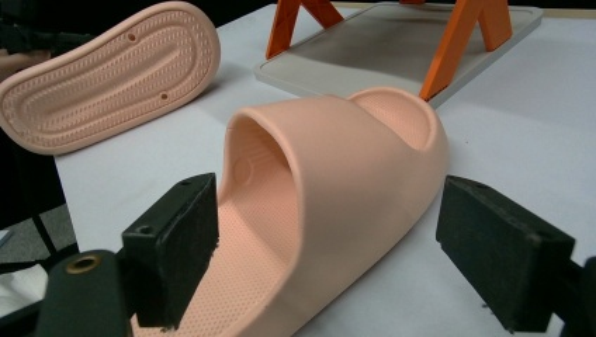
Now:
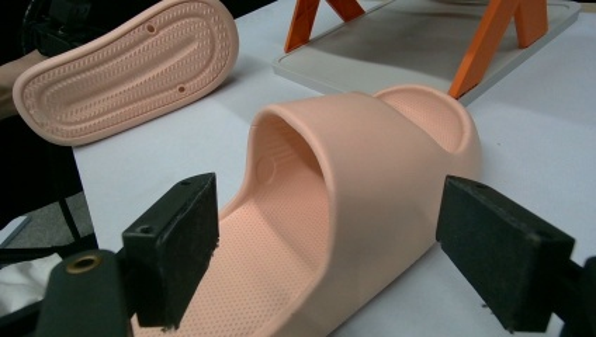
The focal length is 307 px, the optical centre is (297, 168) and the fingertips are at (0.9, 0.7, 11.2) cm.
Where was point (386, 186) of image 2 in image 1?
[353, 182]
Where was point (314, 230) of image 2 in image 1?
[290, 228]
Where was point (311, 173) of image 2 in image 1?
[287, 173]
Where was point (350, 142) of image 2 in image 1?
[318, 141]
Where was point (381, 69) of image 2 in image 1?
[358, 73]
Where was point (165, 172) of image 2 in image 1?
[147, 178]
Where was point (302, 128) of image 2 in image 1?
[273, 129]
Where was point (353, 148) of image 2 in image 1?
[321, 147]
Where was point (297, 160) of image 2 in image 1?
[274, 161]
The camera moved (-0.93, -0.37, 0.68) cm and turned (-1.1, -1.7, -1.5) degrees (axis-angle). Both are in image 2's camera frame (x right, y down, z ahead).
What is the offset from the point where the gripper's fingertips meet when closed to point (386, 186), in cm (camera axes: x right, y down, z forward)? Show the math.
Match in image 1: (353, 182)
Lens distortion: small
Without the rotation = (353, 182) rotated by (1.1, 1.7, 1.5) degrees = (362, 178)
Parallax in x = 362 - 386 = -24 px
Pixels from centre = 362 - 297 = 65 px
Depth = (focal length · move right - pixels from centre · move ahead) / parallax = (307 · (-0.93) - 65 · 0.68) / (-24) = (-285.51 - 44.2) / (-24) = -329.71 / (-24) = 13.7 cm
Right of the camera = (x - centre x) · depth / focal length = (386 - 297) · 13.7 / 307 = 4.0 cm
Down from the camera = (y - centre y) · depth / focal length = (186 - 168) · 13.7 / 307 = 0.8 cm
Offset = (right, down, depth) - fingertips = (4.0, 0.8, 13.7) - (0.9, 0.7, 11.2) = (3.1, 0.1, 2.5) cm
Between the fingers? no
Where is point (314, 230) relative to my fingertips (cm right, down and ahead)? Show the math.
Match in image 1: (290, 228)
Lens distortion: small
Without the rotation = (290, 228) rotated by (1.1, 1.7, 1.5) degrees = (298, 222)
Parallax in x = 298 - 314 = -16 px
Pixels from centre = 298 - 297 = 1 px
Depth = (focal length · move right - pixels from centre · move ahead) / parallax = (307 · (-0.93) - 1 · 0.68) / (-16) = (-285.51 - 0.68) / (-16) = -286.19 / (-16) = 17.9 cm
Right of the camera = (x - centre x) · depth / focal length = (314 - 297) · 17.9 / 307 = 1.0 cm
Down from the camera = (y - centre y) · depth / focal length = (230 - 168) · 17.9 / 307 = 3.6 cm
Offset = (right, down, depth) - fingertips = (1.0, 3.6, 17.9) - (0.9, 0.7, 11.2) = (0.1, 2.9, 6.7) cm
Between the fingers? no
